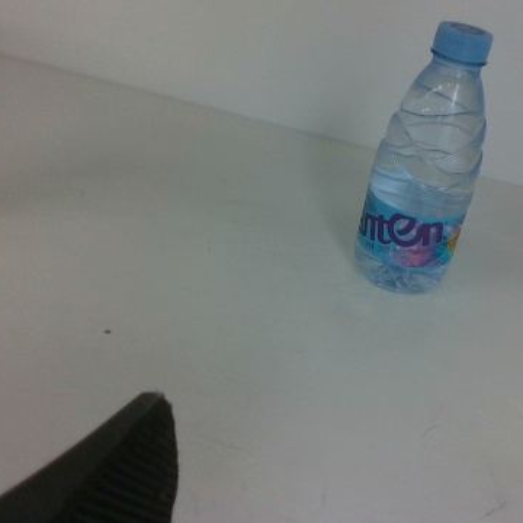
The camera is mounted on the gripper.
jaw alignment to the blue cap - right: 63 millimetres, up: 57 millimetres
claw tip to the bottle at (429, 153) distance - 278 millimetres
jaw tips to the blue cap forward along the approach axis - 271 millimetres
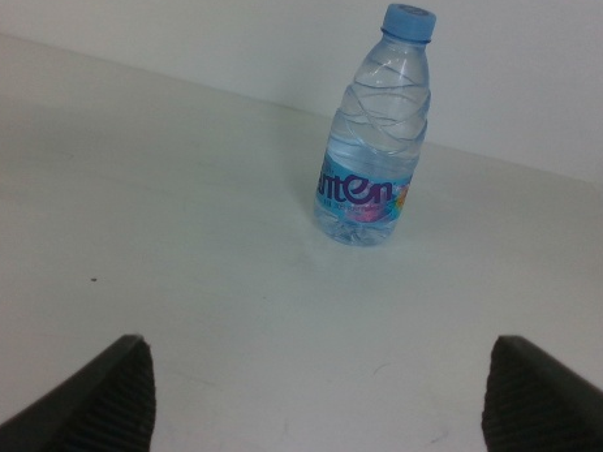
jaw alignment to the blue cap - right: 63 millimetres, up: 58 millimetres
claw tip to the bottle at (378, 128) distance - 281 millimetres
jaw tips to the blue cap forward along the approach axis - 273 millimetres
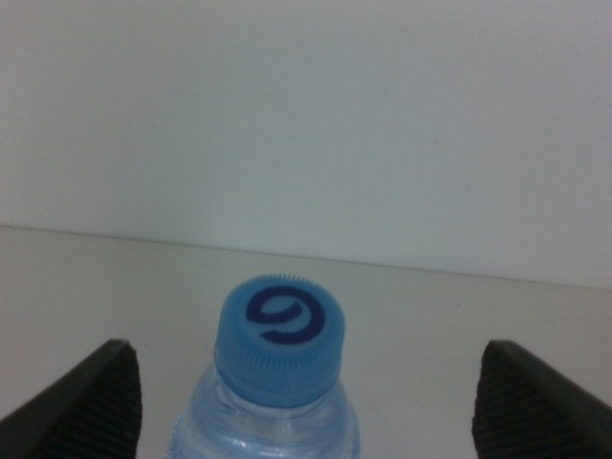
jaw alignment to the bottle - left: 9 millimetres, down: 20 millimetres
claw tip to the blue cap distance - 20 millimetres
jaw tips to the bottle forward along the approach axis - 16 millimetres
